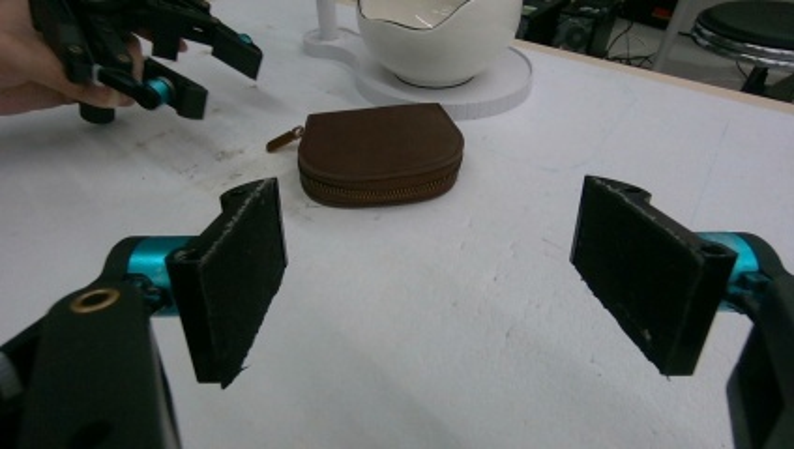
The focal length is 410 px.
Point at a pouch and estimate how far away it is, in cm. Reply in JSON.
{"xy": [379, 154], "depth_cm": 25.0}
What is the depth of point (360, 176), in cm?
23.7
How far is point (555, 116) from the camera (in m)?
0.34
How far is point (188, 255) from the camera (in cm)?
7.2
